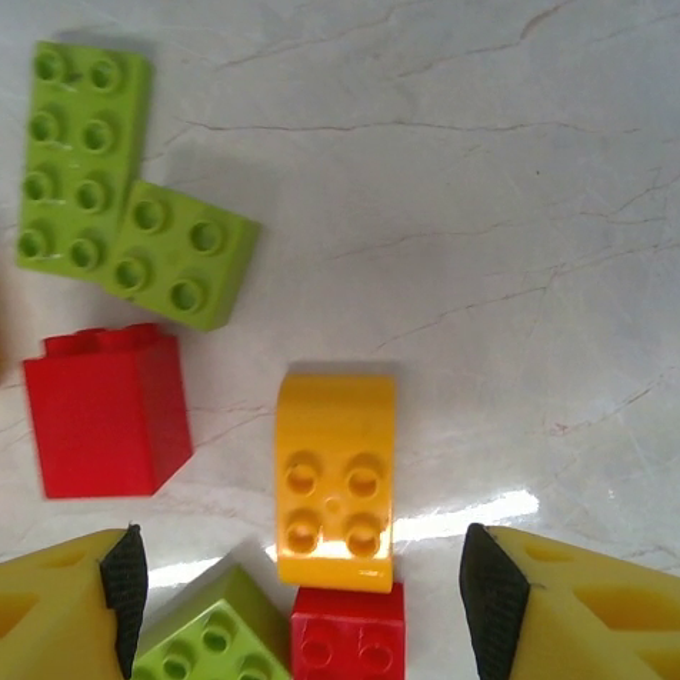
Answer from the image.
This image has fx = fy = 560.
* **the red block seen at (x=107, y=406) real width (centimeters):** 4.2
* **the red lego seen at (x=350, y=645) ↔ the red block seen at (x=107, y=406) distance (centimeters):** 9.3
* **the yellow lego seen at (x=336, y=480) distance to camera (centimeters):** 14.7
